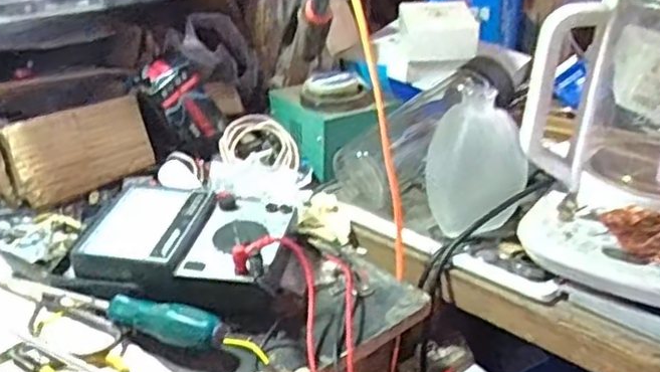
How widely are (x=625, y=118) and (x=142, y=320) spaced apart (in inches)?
18.52

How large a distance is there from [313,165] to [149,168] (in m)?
0.175

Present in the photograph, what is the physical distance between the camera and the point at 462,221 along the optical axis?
62.1cm

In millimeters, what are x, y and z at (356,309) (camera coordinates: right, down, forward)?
(21, 99, 551)

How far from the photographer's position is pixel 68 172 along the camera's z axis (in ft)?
2.203

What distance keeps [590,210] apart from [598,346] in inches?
4.76

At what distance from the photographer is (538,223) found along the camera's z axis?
0.575 meters

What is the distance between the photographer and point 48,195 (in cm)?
66.3

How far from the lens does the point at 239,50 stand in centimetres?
82.9

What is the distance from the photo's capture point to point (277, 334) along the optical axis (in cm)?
52.5

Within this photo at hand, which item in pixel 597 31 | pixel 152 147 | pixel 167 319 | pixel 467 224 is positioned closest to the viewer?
pixel 167 319

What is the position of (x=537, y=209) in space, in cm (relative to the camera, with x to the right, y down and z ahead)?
(17.5, 2.0, 58.7)

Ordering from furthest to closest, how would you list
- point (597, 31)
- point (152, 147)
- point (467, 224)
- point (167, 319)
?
1. point (152, 147)
2. point (467, 224)
3. point (597, 31)
4. point (167, 319)

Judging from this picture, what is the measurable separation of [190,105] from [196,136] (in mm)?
34

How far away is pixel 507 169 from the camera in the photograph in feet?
2.028

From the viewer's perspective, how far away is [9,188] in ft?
2.183

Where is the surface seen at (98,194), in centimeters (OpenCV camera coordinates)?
(-23.2, 0.9, 67.6)

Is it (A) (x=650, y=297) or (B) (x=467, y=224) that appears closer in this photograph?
(A) (x=650, y=297)

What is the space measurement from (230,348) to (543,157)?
0.308m

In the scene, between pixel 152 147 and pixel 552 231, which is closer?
pixel 552 231

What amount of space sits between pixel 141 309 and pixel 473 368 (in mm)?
316

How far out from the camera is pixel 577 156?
592 millimetres
